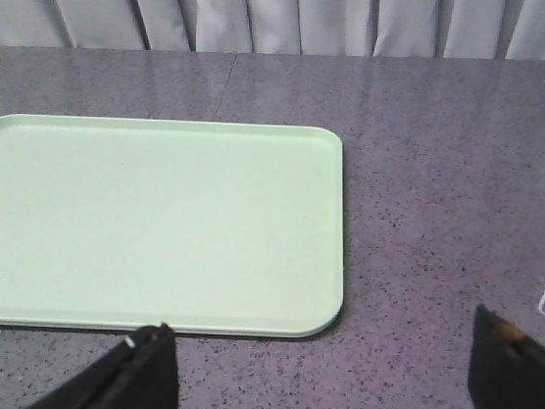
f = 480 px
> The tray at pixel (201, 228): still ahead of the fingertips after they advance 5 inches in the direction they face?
yes
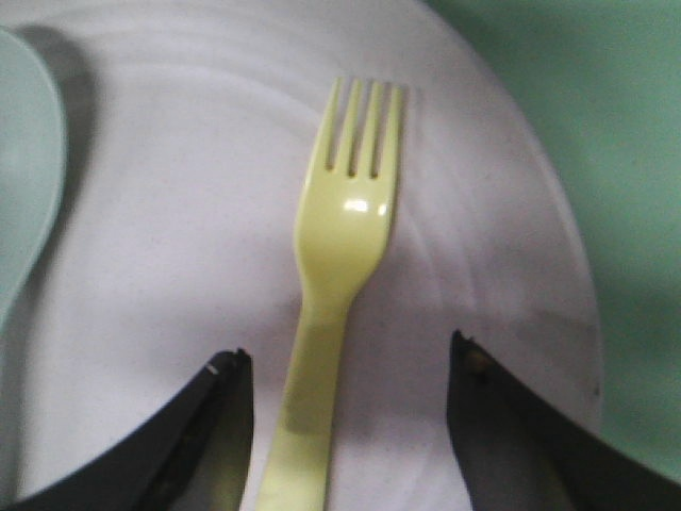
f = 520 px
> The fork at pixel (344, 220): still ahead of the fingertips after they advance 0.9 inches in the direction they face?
yes
